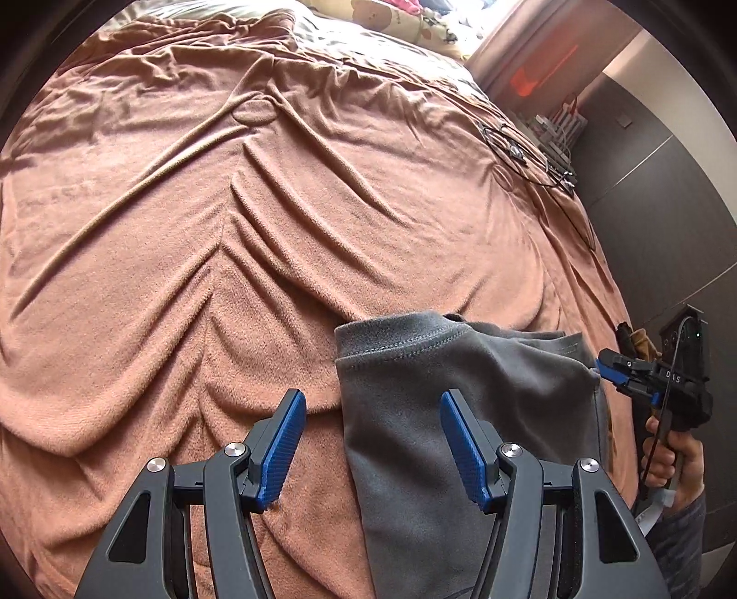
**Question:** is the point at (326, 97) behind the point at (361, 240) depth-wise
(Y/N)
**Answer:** Y

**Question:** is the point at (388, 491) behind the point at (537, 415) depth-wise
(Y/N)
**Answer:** N

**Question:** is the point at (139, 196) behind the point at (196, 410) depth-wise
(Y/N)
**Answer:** Y

